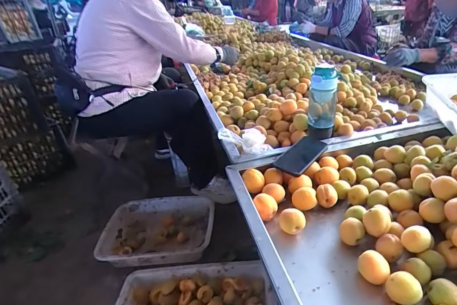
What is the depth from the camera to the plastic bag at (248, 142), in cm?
81.1
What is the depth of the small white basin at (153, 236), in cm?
112.4
